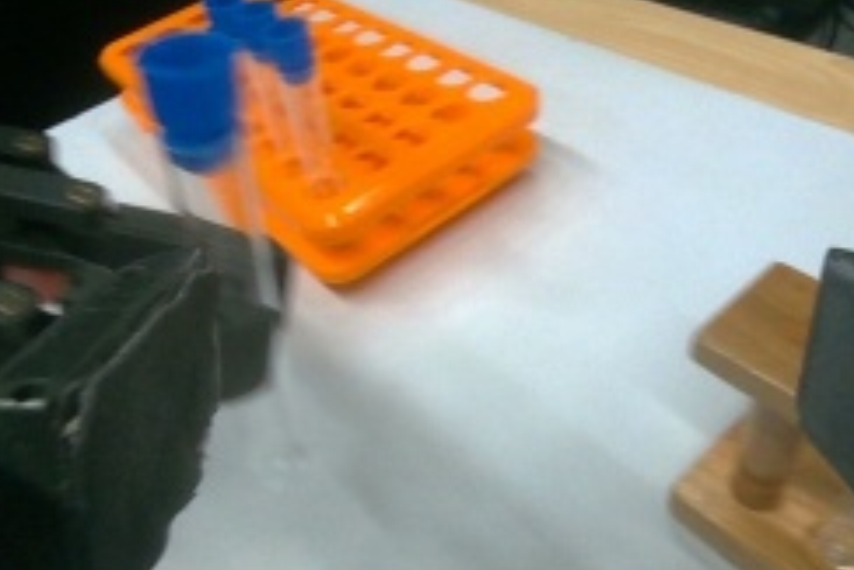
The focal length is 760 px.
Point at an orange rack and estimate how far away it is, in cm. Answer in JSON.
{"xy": [432, 113], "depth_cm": 33.8}
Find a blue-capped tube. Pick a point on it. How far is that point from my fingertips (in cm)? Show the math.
Where the fingertips would meet: pixel (492, 295), depth ≈ 11.2 cm
Blue-capped tube: pixel (183, 61), depth ≈ 12.2 cm
Ahead = object depth − fingertip depth = 12.2 − 11.2 = 1.0 cm
Right of the fingertips ≈ -4.9 cm
Down from the fingertips ≈ -3.7 cm
Distance = √(ahead² + right² + down²) = √(1.0² + (-4.9)² + (-3.7)²) = 6.2 cm
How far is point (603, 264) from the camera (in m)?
0.319
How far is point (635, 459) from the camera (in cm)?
25.1
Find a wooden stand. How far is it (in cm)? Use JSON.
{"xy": [761, 491], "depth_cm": 21.0}
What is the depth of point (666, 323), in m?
0.290
